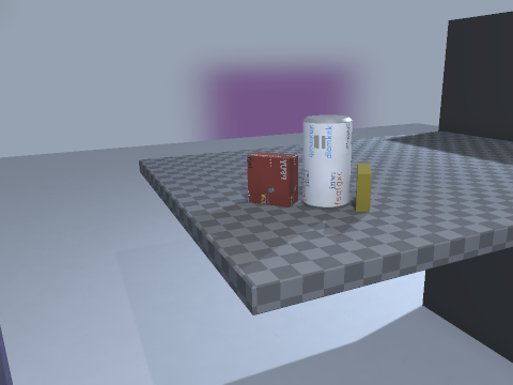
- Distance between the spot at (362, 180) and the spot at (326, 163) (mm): 52
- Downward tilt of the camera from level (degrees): 16
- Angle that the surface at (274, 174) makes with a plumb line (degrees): 0
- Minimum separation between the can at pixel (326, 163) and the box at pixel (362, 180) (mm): 9
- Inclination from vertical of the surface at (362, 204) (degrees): 0
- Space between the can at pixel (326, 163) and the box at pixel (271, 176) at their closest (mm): 7
